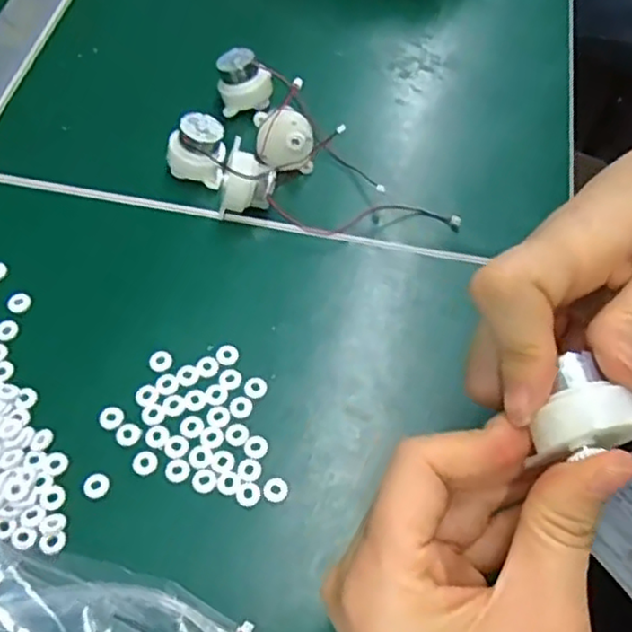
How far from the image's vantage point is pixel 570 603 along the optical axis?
0.185 meters

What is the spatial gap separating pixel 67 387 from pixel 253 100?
20.4 centimetres

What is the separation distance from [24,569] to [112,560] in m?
0.035

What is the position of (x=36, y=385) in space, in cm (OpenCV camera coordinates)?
(-13.3, 3.3, 31.8)

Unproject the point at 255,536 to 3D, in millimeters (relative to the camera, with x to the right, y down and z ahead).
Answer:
(-26, 94, 285)

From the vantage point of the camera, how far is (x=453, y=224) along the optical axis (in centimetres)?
37.6

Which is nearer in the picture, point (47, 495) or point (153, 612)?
point (153, 612)

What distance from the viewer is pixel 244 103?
40.8cm

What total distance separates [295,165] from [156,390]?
0.505 ft

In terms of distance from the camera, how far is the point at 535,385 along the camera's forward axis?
0.195 meters

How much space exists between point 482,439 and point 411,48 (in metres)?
0.335

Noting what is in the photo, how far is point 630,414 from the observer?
0.188 meters

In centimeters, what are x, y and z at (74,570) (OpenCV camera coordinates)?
(-9.9, 10.5, 27.5)

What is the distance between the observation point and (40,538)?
0.919 ft

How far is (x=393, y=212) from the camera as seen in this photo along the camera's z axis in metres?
0.377

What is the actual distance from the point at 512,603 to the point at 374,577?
3.9 cm

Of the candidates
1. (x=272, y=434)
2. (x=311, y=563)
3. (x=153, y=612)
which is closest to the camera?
(x=153, y=612)

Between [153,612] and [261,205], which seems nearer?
[153,612]

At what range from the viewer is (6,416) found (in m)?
0.305

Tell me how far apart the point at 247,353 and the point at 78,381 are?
0.082 meters

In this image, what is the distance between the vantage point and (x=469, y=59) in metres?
0.449

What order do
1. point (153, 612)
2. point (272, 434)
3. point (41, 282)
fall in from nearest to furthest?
1. point (153, 612)
2. point (272, 434)
3. point (41, 282)
